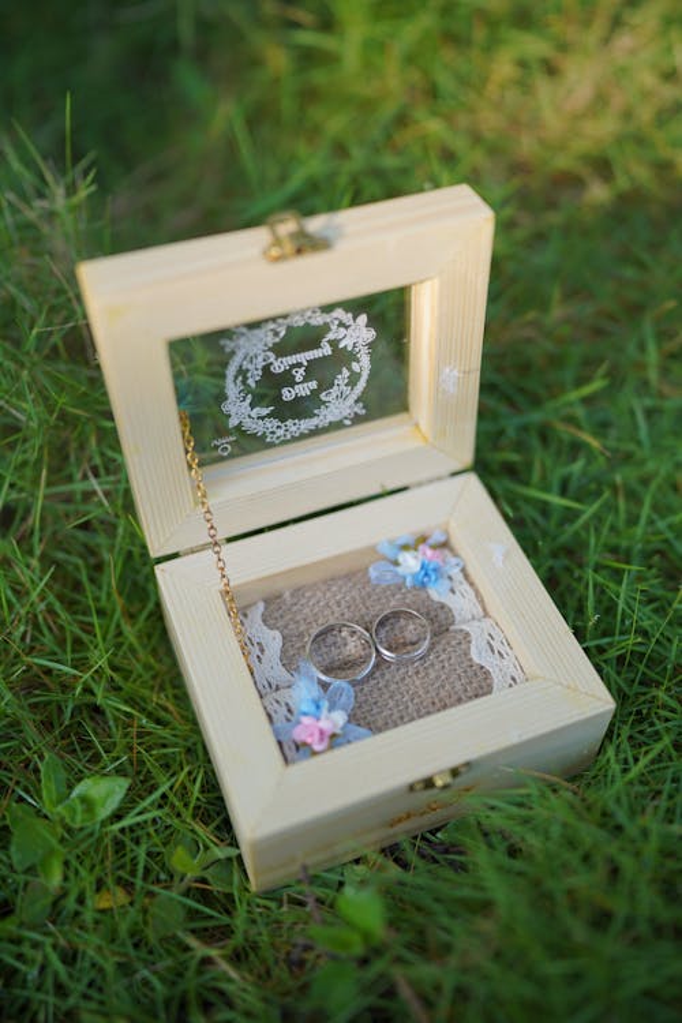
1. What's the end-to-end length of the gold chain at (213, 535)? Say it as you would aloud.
Eight centimetres
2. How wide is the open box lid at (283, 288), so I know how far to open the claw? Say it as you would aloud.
Eleven centimetres
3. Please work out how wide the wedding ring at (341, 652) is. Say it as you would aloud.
Two centimetres
